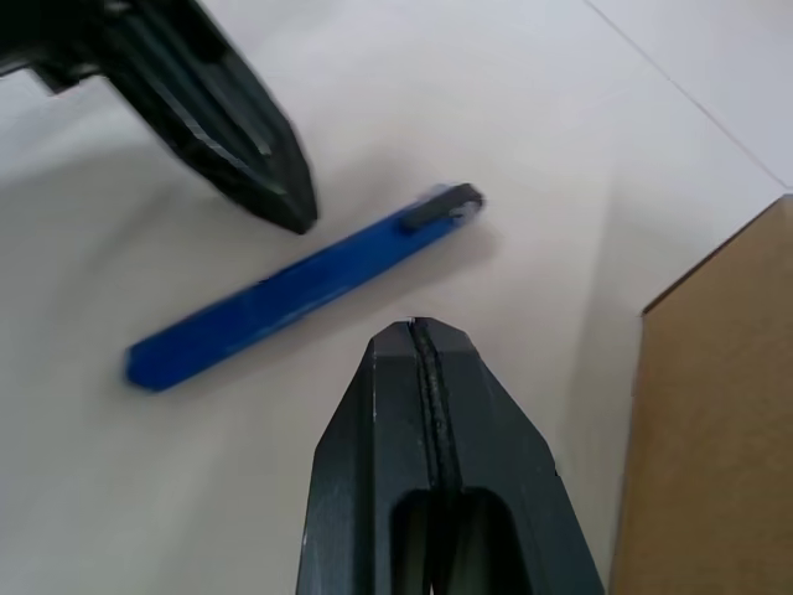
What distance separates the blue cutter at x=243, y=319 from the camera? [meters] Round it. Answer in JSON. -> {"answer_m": 0.14}
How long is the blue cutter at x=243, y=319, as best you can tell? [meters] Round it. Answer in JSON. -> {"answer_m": 0.13}
